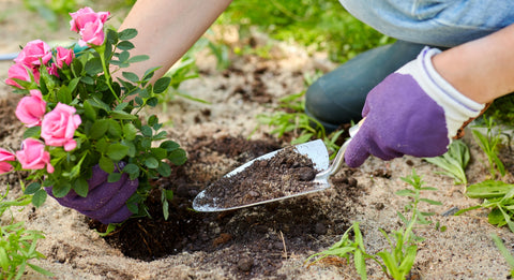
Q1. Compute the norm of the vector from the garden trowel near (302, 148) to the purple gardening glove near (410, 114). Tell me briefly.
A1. approx 208 mm

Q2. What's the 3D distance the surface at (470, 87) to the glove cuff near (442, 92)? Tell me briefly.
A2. roughly 32 mm

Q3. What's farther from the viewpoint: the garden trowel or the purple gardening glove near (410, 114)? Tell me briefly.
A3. the garden trowel

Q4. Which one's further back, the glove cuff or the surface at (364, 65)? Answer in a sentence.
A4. It would be the surface at (364, 65).

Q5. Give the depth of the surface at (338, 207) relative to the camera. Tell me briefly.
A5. Approximately 970 mm.

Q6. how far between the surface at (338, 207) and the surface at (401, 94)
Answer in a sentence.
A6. They're about 226 mm apart.

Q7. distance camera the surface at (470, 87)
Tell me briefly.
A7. Looks like 786 mm.

